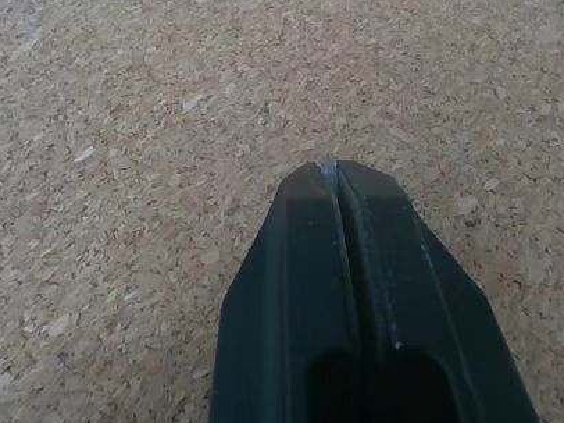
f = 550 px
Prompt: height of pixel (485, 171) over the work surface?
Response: Its height is 0.0 cm.

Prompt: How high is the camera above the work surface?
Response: It's 9.1 cm up.

